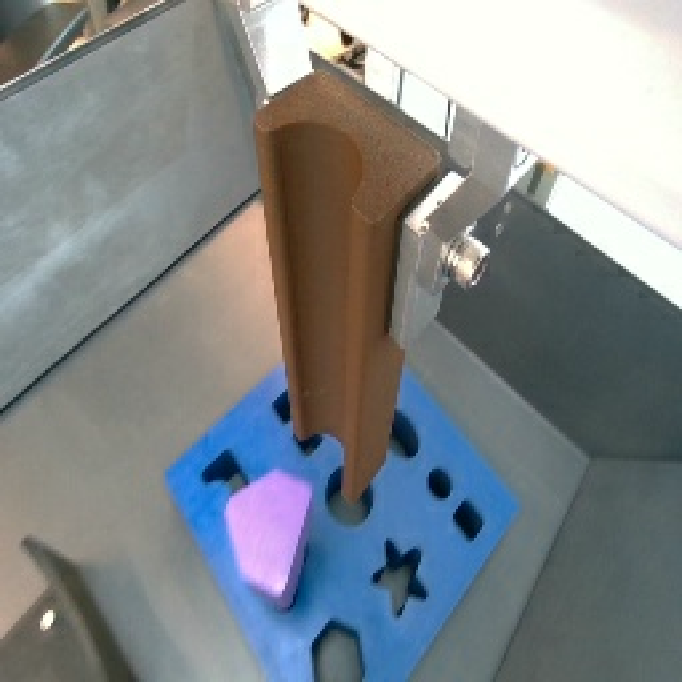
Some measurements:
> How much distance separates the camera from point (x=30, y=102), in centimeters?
Approximately 46cm.
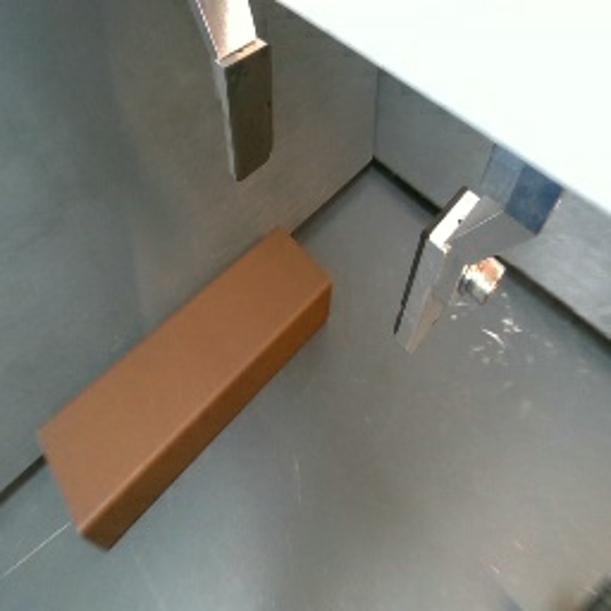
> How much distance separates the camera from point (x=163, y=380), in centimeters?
Approximately 18cm.
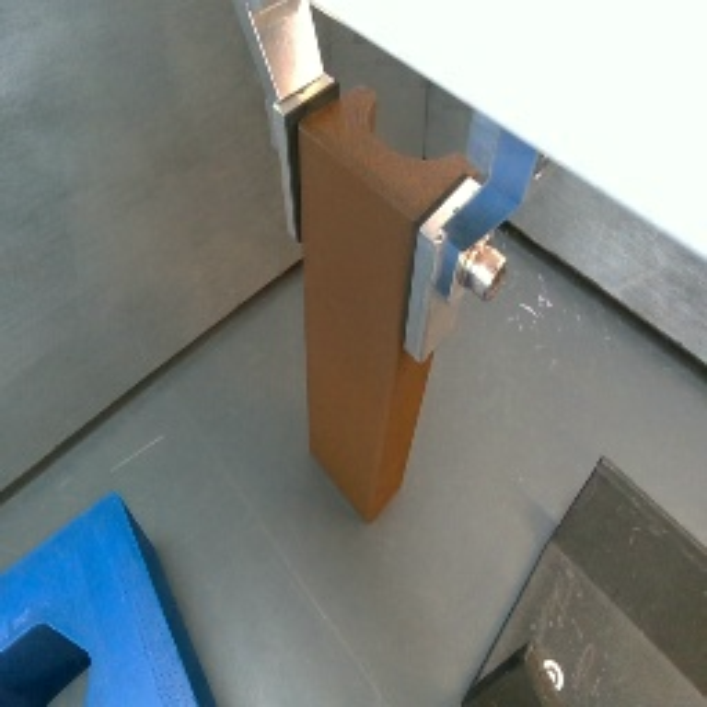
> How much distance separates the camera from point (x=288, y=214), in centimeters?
Approximately 15cm.
